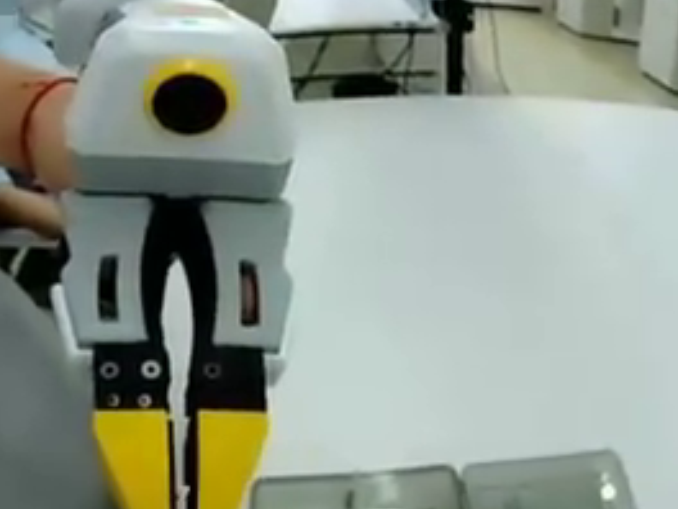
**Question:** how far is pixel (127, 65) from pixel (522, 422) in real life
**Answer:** roughly 33.7 cm

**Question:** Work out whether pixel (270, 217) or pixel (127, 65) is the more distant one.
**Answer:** pixel (270, 217)

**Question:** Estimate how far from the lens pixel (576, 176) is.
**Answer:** roughly 64.0 cm

